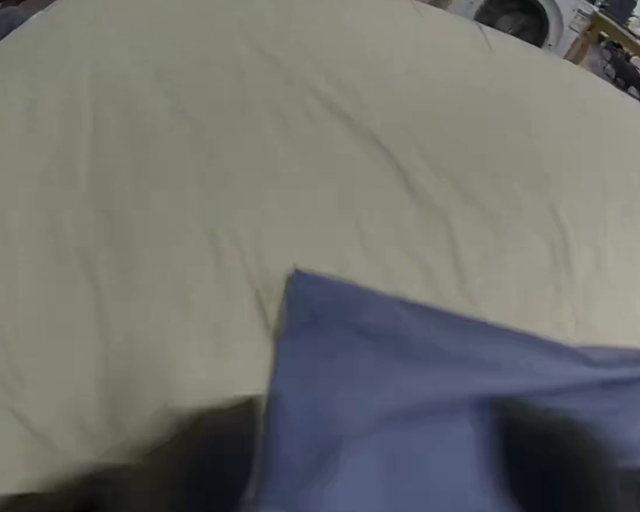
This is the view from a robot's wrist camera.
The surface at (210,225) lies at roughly 24 centimetres from the camera.
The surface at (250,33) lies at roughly 40 centimetres from the camera.
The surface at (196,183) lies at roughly 26 centimetres from the camera.
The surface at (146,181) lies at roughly 25 centimetres from the camera.
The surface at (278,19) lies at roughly 44 centimetres from the camera.
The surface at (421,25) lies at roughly 54 centimetres from the camera.
